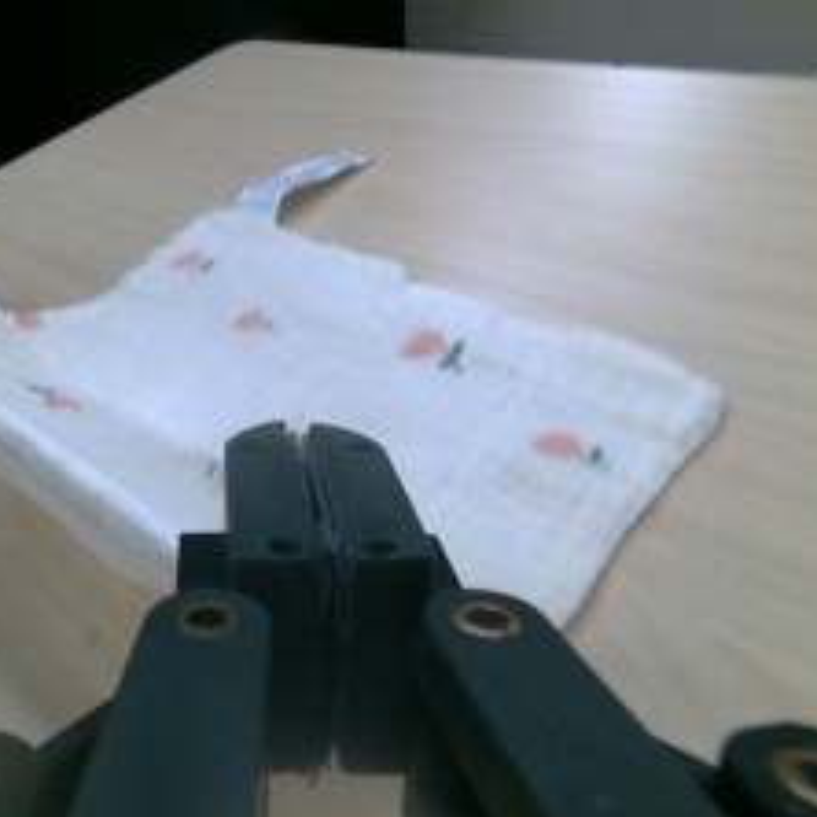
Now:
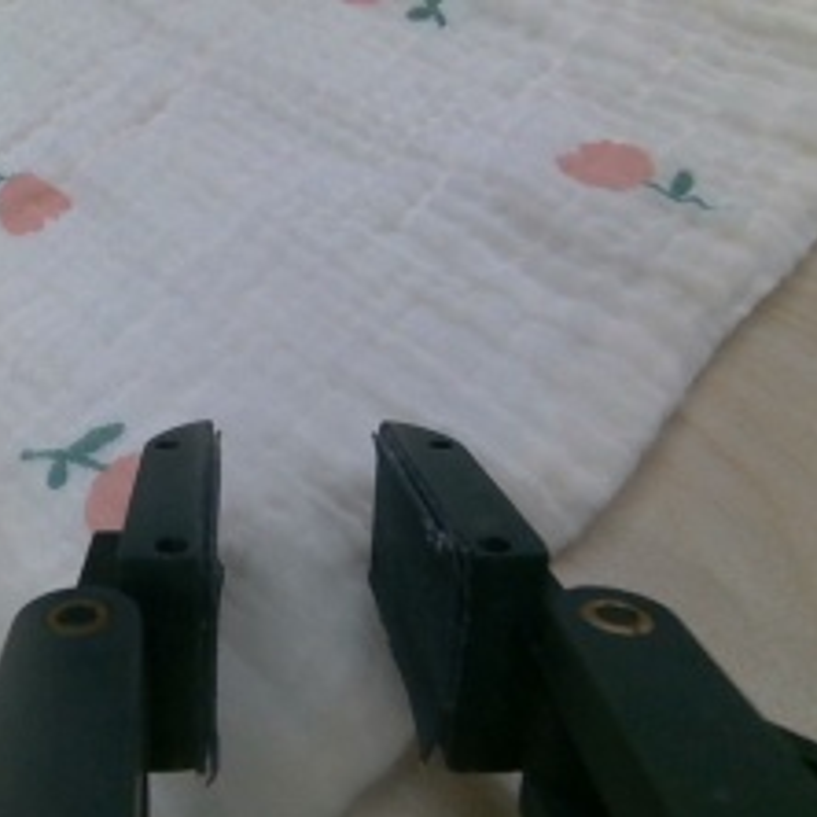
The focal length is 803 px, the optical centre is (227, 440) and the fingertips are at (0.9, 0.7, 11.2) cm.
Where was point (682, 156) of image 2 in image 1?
[595, 440]
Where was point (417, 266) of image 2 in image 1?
[464, 503]
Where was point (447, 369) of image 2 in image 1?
[488, 555]
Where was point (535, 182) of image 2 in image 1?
[520, 456]
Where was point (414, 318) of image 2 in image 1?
[466, 529]
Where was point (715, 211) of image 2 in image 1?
[615, 469]
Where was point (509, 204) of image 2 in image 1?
[508, 468]
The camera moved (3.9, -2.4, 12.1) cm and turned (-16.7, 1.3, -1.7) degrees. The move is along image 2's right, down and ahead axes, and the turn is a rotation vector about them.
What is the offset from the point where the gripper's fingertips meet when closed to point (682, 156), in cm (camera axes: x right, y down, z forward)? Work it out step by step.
Same point in image 1: (595, 440)
Lens distortion: small
Corrected for the turn = (595, 440) rotated by (16.7, -1.3, 1.7) degrees = (591, 212)
Parallax in x = 591 - 682 = -91 px
Pixels from centre = 591 - 227 = 364 px
Depth = (focal length × move right - pixels from centre × move ahead) / parallax = (803 × 3.9 - 364 × 12.1) / (-91) = (3131.7 - 4404.4) / (-91) = -1272.7 / (-91) = 14.0 cm
Right of the camera = (x - centre x) × depth / focal length = (682 - 227) × 14.0 / 803 = 7.9 cm
Down from the camera = (y - centre y) × depth / focal length = (156 - 440) × 14.0 / 803 = -5.0 cm
Offset = (right, down, depth) - fingertips = (7.9, -5.0, 14.0) - (0.9, 0.7, 11.2) = (7.0, -5.7, 2.8) cm
Between the fingers? no
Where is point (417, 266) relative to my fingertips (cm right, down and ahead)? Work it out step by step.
Same point in image 1: (464, 503)
Lens distortion: small
Corrected for the turn = (464, 503) rotated by (16.7, -1.3, 1.7) degrees = (450, 273)
Parallax in x = 450 - 417 = 33 px
Pixels from centre = 450 - 227 = 223 px
Depth = (focal length × move right - pixels from centre × move ahead) / parallax = (803 × 3.9 - 223 × 12.1) / 33 = (3131.7 - 2698.3) / 33 = 433.4 / 33 = 13.1 cm
Right of the camera = (x - centre x) × depth / focal length = (417 - 227) × 13.1 / 803 = 3.1 cm
Down from the camera = (y - centre y) × depth / focal length = (266 - 440) × 13.1 / 803 = -2.8 cm
Offset = (right, down, depth) - fingertips = (3.1, -2.8, 13.1) - (0.9, 0.7, 11.2) = (2.2, -3.5, 1.9) cm
Between the fingers? no
